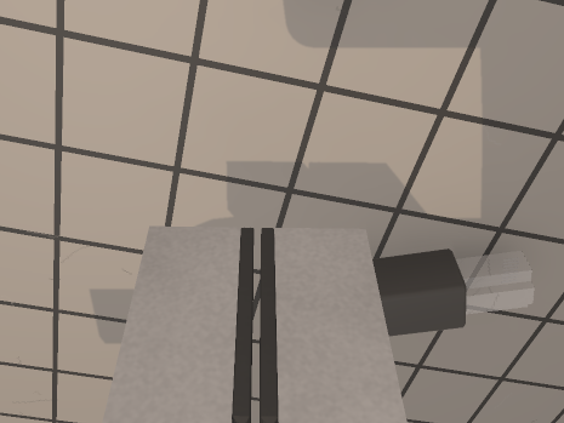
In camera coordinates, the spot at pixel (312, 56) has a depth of 10.9 cm.
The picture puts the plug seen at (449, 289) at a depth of 12.8 cm.
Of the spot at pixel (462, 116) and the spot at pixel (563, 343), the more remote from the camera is the spot at pixel (563, 343).
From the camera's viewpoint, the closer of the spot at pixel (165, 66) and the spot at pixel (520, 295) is the spot at pixel (165, 66).
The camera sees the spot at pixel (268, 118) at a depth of 11.7 cm.
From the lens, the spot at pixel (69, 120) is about 11.6 cm away.
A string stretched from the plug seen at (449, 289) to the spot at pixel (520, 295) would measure 1.7 cm.
